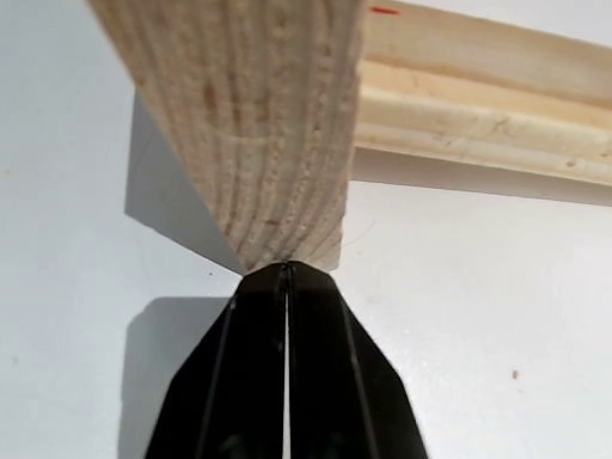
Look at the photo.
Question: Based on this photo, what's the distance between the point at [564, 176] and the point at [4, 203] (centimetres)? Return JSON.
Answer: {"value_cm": 17.8}

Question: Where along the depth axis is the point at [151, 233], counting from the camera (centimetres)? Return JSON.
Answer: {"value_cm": 11.3}

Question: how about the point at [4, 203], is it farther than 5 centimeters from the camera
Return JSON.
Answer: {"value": true}

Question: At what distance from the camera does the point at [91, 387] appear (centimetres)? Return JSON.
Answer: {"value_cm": 9.4}

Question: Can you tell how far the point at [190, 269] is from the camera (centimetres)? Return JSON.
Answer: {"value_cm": 11.0}

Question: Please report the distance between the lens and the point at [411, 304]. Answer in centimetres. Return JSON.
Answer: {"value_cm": 11.6}

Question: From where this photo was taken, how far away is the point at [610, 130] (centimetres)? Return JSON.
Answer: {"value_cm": 11.2}

